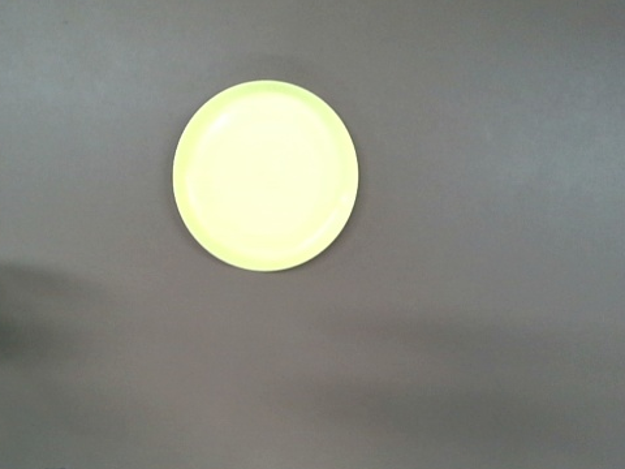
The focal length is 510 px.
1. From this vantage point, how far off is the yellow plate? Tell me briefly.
About 0.513 m from the camera.
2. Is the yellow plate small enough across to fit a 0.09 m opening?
No
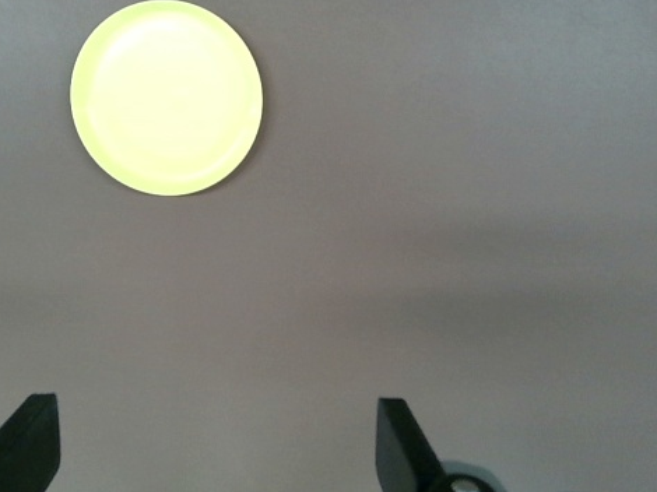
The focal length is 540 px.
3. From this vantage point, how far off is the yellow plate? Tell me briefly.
About 0.531 m from the camera.
